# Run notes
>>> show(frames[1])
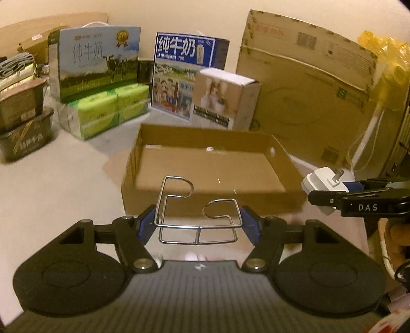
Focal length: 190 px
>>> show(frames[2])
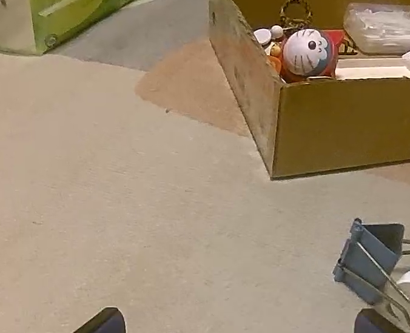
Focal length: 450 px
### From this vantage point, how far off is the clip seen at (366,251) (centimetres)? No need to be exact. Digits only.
19

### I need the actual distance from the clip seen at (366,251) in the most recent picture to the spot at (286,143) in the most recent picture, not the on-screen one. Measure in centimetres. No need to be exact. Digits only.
9

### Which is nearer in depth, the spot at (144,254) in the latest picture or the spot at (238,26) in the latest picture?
spot at (144,254) in the latest picture

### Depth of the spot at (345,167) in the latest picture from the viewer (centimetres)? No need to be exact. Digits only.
28

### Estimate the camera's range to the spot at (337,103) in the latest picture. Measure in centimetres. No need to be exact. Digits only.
24

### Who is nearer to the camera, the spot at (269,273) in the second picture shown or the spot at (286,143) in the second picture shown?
spot at (269,273) in the second picture shown

